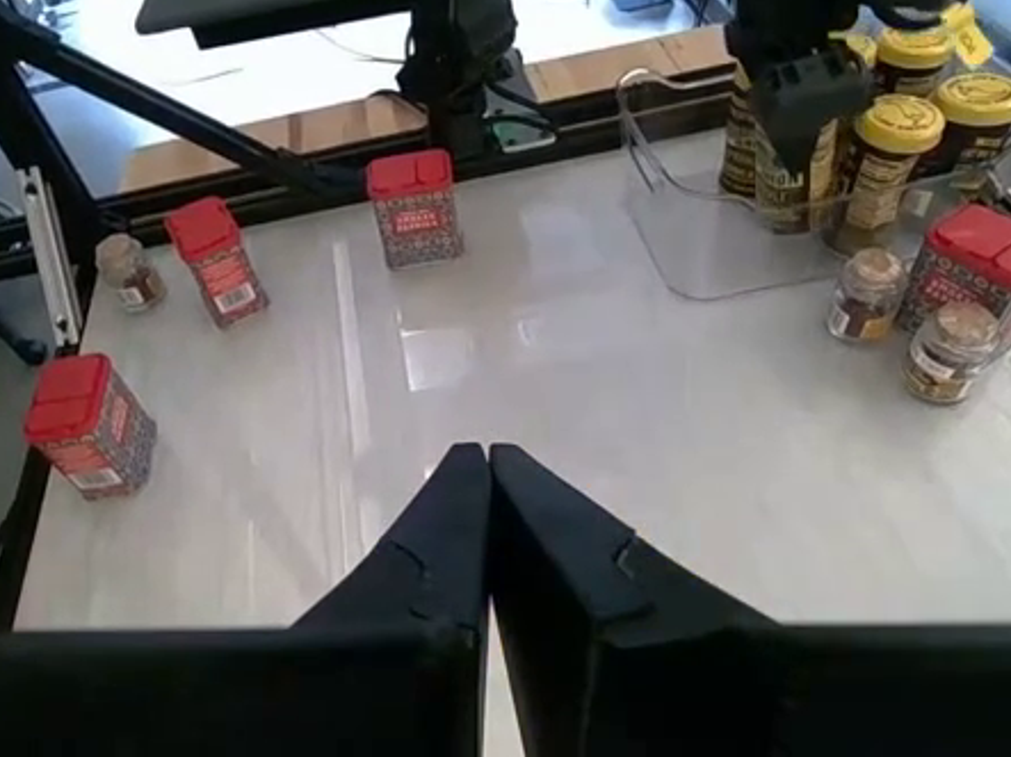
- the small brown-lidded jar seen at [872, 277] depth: 47cm
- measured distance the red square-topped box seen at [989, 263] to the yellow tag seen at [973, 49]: 18cm
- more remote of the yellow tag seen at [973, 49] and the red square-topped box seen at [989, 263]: the yellow tag
